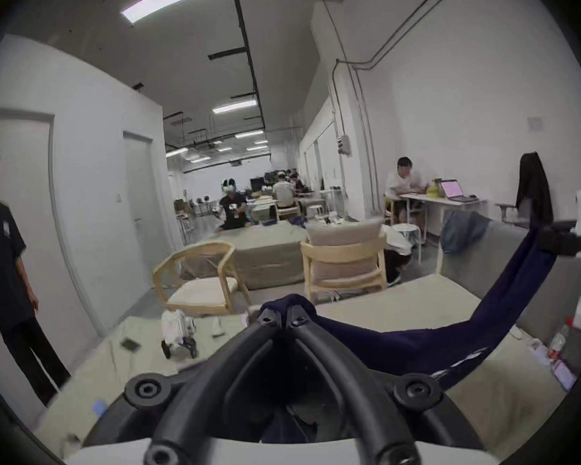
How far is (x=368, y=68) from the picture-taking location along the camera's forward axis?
275.1 centimetres

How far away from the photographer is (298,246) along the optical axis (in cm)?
192.5

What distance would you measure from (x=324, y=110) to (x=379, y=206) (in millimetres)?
2874

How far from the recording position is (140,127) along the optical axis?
2.153 meters

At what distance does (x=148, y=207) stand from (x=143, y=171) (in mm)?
574

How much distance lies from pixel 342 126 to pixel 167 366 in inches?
171.89

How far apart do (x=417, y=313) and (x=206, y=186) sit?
7.781 metres

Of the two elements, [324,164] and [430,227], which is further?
[324,164]

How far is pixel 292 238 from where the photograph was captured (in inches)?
79.51

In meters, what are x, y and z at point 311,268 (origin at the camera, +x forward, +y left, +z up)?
(1.221, -0.131, -0.230)

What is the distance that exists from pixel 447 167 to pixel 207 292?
115.83 inches

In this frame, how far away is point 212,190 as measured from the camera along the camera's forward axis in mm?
7144

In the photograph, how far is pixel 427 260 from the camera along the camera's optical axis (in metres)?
2.048

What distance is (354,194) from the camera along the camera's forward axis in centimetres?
385.3

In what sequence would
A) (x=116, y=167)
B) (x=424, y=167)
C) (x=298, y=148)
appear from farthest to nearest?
1. (x=298, y=148)
2. (x=424, y=167)
3. (x=116, y=167)

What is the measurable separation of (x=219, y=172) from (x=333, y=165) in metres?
4.535

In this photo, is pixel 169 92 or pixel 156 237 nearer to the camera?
pixel 156 237

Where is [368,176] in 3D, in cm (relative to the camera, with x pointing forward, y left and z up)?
(335.6, -144.5, 102.2)

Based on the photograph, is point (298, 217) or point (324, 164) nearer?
point (298, 217)

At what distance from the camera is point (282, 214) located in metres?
4.551

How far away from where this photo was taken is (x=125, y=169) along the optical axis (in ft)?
6.244

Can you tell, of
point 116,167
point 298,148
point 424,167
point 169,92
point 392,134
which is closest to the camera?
point 116,167

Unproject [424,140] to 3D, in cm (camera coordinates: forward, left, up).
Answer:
(217.9, -193.4, 130.2)
